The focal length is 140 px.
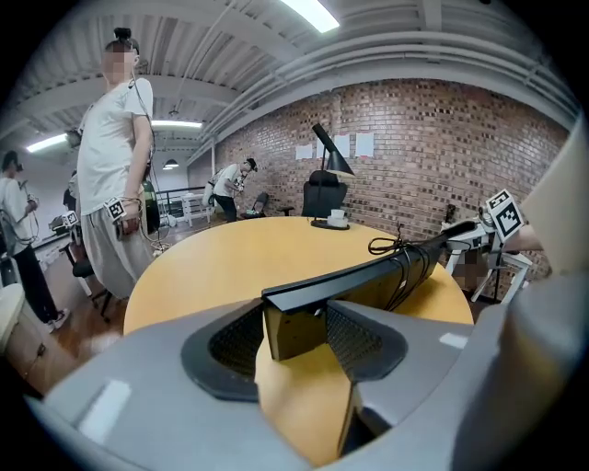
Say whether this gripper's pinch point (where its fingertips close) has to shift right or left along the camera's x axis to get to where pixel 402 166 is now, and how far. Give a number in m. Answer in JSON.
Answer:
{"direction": "right", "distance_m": 1.189}

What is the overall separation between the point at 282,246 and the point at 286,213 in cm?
104.8

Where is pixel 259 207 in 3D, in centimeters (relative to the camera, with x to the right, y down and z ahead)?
(-65.9, -52.1, 267.3)

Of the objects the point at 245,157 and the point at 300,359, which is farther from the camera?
the point at 245,157

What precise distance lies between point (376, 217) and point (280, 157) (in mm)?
1870

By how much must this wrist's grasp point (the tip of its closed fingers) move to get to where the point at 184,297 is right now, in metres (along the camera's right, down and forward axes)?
(-0.234, 0.080, 0.121)

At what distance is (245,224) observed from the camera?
2.466ft

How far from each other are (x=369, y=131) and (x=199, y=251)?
198.9 centimetres

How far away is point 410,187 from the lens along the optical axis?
1.211 metres

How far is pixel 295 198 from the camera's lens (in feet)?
7.519

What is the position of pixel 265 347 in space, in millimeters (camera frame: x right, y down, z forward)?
(-39, 160, 162)

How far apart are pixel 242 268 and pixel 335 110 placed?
86.64 inches

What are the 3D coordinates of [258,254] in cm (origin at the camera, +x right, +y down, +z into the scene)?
(-11.1, 6.5, 42.8)

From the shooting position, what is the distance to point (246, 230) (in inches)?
25.27

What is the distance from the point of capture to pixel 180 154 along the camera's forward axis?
14.074 ft

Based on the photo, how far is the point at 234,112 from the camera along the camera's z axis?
2.335 m

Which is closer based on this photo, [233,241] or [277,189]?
[233,241]

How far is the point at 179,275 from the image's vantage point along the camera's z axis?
11.62 inches

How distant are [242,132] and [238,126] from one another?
26.6cm

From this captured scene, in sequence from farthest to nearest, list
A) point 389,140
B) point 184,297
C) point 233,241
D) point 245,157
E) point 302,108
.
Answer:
point 245,157, point 302,108, point 389,140, point 233,241, point 184,297

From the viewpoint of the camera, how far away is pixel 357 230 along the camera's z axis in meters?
0.699

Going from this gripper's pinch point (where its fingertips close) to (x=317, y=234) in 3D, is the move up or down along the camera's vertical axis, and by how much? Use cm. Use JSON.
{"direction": "up", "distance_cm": 5.2}

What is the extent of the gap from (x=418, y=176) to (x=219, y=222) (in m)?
4.099

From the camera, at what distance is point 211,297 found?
0.244 metres

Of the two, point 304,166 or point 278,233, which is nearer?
point 278,233

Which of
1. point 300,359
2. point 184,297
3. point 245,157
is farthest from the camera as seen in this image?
point 245,157

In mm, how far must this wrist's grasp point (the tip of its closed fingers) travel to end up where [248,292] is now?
200
